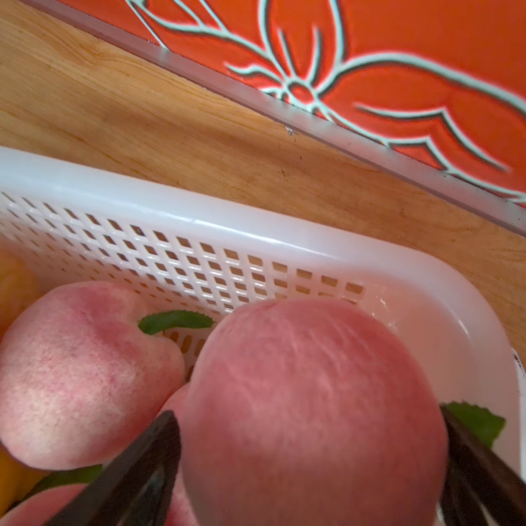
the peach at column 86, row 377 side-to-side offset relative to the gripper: Left by 90 millimetres.
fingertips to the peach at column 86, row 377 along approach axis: 24 millimetres.
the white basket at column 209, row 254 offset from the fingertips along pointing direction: 51 millimetres.
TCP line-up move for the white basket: Left by 42 millimetres, up by 32 millimetres.
